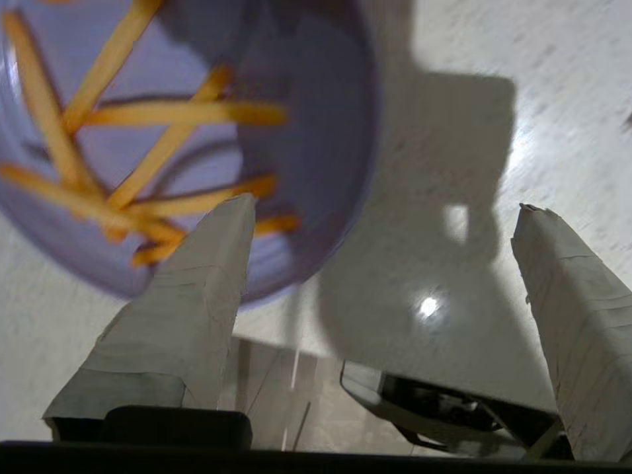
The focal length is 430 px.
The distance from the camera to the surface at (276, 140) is 20.2 cm.
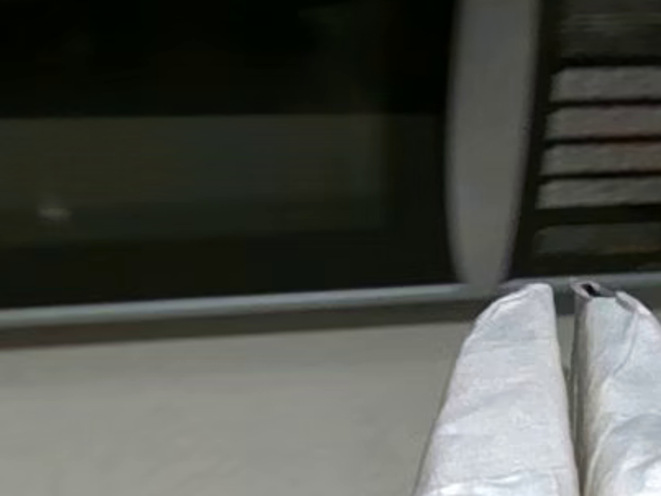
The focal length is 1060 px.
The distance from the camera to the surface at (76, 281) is 52.8 cm.
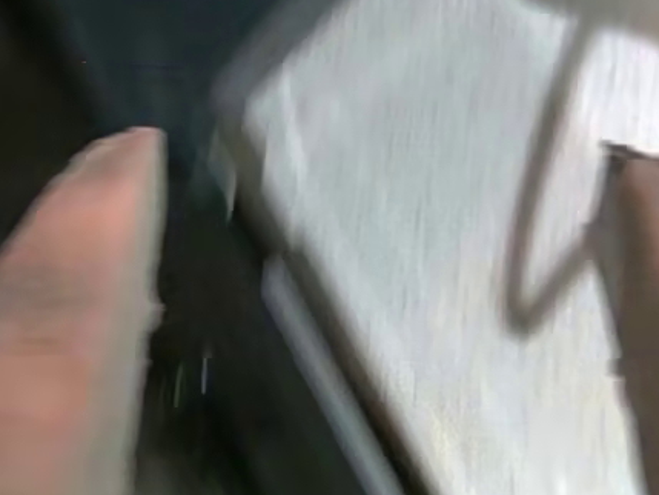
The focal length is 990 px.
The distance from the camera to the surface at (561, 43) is 25.4 cm.
